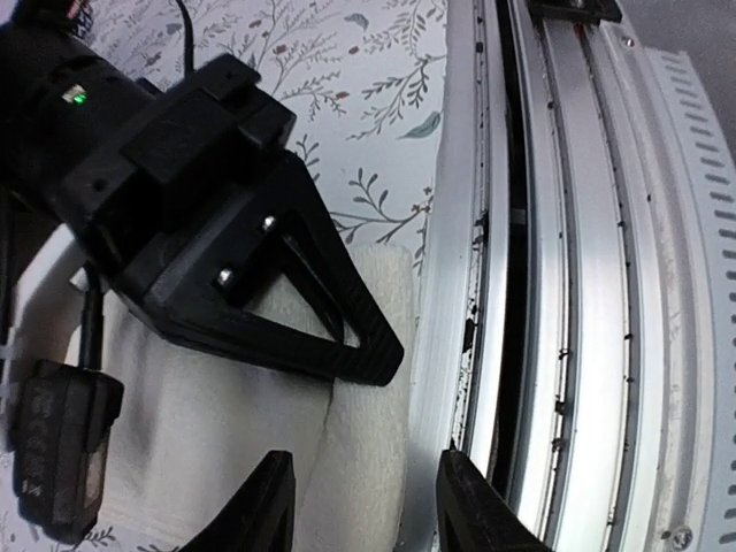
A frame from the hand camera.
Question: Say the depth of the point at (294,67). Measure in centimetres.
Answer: Its depth is about 23.2cm.

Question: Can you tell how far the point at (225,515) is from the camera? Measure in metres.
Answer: 0.062m or so.

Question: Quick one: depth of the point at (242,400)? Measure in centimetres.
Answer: Close to 14.6cm.

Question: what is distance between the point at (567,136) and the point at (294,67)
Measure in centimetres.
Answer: That's roughly 17.3cm.

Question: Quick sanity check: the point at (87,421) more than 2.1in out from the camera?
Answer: yes

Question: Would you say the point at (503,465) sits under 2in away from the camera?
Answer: no

